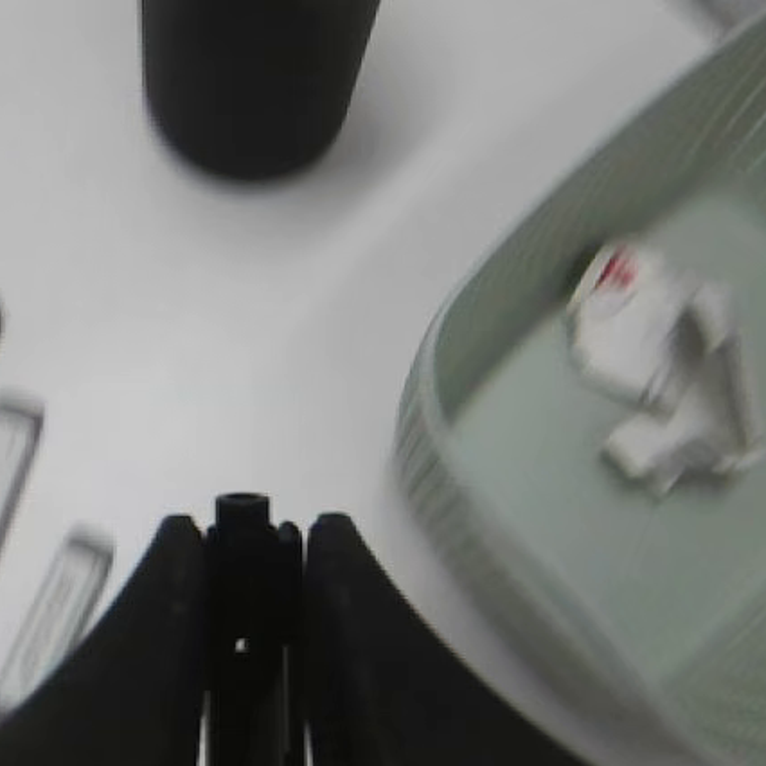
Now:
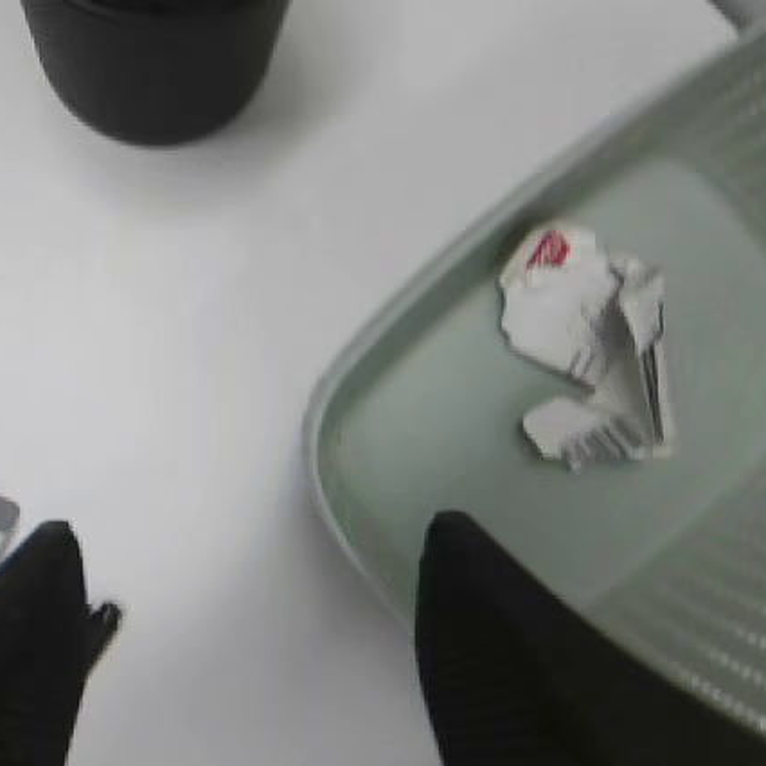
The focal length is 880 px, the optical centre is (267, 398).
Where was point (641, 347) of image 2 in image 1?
[718, 340]
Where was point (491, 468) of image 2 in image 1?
[584, 493]
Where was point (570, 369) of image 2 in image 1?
[648, 389]
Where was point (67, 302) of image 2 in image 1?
[165, 344]
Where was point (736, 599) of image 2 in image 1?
out of view
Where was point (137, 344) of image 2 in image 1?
[230, 379]
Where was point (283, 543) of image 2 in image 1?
hidden
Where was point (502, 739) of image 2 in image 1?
on the gripper
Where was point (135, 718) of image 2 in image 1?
out of view
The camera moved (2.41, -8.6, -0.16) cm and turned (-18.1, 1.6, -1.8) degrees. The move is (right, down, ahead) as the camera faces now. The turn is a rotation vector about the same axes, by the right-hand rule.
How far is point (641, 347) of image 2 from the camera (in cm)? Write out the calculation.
Match in image 1: (718, 340)
Lens distortion: small
Without the rotation = (718, 340) rotated by (18.1, -1.6, 1.8) degrees = (724, 63)
Parallax in y = 63 − 347 = -284 px
Pixels from centre = 63 − 398 = -335 px
Depth = (focal length × move down − pixels from centre × move ahead) ÷ parallax = (880 × (-8.6) − (-335) × (-0.16)) ÷ (-284) = (-7568 − 53.6) ÷ (-284) = -7621.6 ÷ (-284) = 26.8 cm
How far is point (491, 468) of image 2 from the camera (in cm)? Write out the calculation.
Match in image 1: (584, 493)
Lens distortion: small
Without the rotation = (584, 493) rotated by (18.1, -1.6, 1.8) degrees = (562, 222)
Parallax in y = 222 − 468 = -246 px
Pixels from centre = 222 − 398 = -176 px
Depth = (focal length × move down − pixels from centre × move ahead) ÷ parallax = (880 × (-8.6) − (-176) × (-0.16)) ÷ (-246) = (-7568 − 28.16) ÷ (-246) = -7596.16 ÷ (-246) = 30.9 cm
